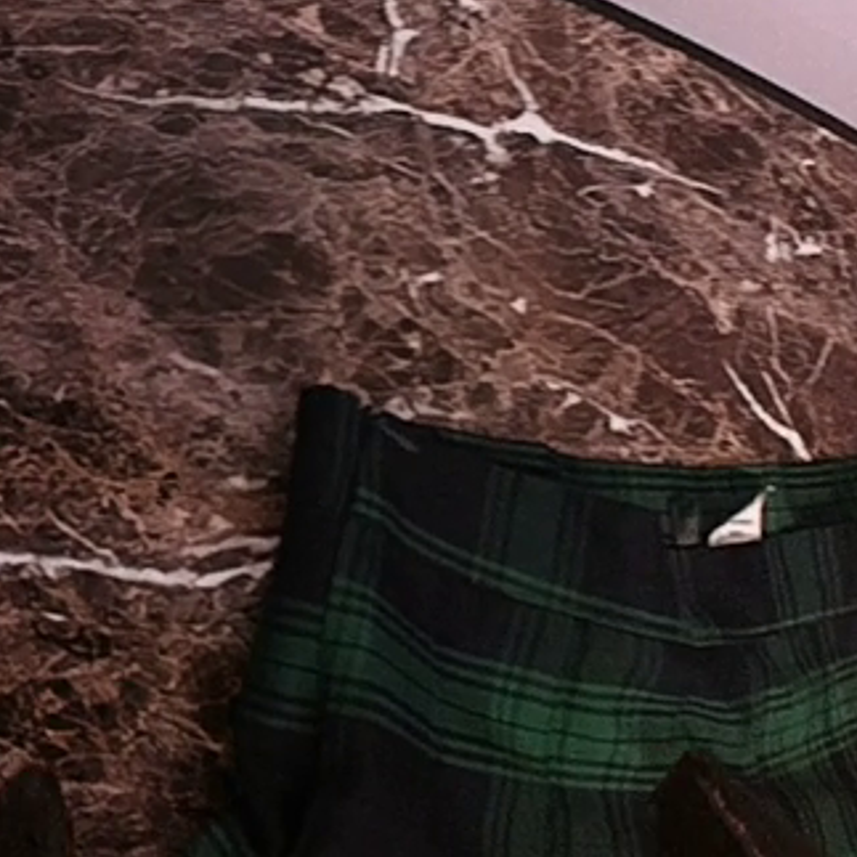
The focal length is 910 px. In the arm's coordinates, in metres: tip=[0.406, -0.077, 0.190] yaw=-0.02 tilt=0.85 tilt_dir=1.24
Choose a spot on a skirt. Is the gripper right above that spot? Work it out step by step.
Skirt: at (635, 725)
Where the gripper would land: (165, 726)
Error right in the picture ≈ 0.154 m
Error up in the picture ≈ -0.006 m
Picture right, in the arm's axes = (cos(yaw), sin(yaw)) = (cos(-0.02), sin(-0.02)) = (1.000, -0.020)
Picture up, in the arm's axes = (-sin(yaw), cos(yaw)) = (0.020, 1.000)
Move = error right * picture right + error up * picture up = 0.154 * (1.000, -0.020) + (-0.006) * (0.020, 1.000) = (0.154, -0.009) m
New position = tip + move = (0.406, -0.077) + (0.154, -0.009) = (0.560, -0.086) m
Length of the move = sqrt(0.154^2 + (-0.009)^2) = 0.154 m
Lined up (within 0.02 m)? 0.154 >= 0.02, so no
